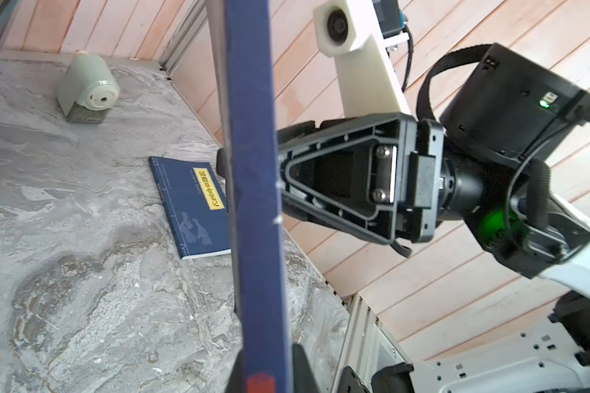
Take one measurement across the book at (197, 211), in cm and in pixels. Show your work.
Actual span ~ 17.9 cm
Edge pixels: (180, 160), (212, 255)
Span in the image = sqrt((212 - 180)**2 + (255 - 160)**2) = 100 px
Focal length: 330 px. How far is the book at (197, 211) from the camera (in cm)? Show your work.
Depth = focal length * actual span / span in the image = 330 * 17.9 / 100 = 59.1 cm
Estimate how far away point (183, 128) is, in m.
0.701
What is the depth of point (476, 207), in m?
0.241
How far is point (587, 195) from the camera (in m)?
0.600
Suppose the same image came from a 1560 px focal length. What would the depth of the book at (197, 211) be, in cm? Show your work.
Depth = focal length * actual span / span in the image = 1560 * 17.9 / 100 = 279.2 cm
